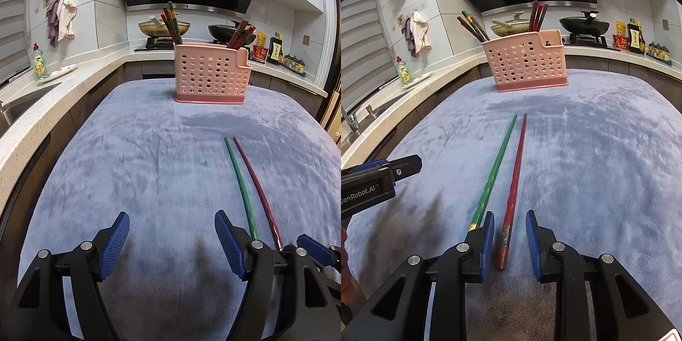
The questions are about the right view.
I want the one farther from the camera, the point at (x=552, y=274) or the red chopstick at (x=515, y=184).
The red chopstick at (x=515, y=184).
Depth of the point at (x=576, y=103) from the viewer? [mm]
About 268 mm.
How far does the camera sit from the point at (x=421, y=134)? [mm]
About 328 mm.
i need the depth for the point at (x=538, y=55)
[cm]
About 29.5 cm.
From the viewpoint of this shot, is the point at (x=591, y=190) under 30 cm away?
Yep.
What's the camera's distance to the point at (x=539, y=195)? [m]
About 0.158 m.
